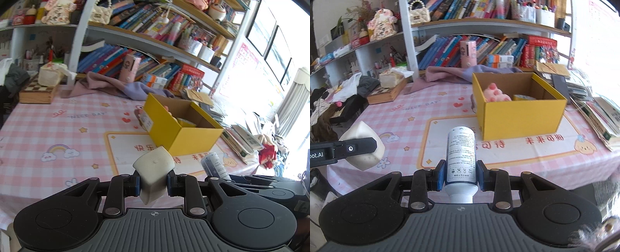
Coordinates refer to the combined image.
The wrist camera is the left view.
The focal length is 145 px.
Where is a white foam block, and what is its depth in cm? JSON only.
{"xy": [154, 170], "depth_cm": 12.0}
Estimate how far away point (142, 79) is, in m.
0.82
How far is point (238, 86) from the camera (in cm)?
154.0
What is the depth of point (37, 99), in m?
0.40
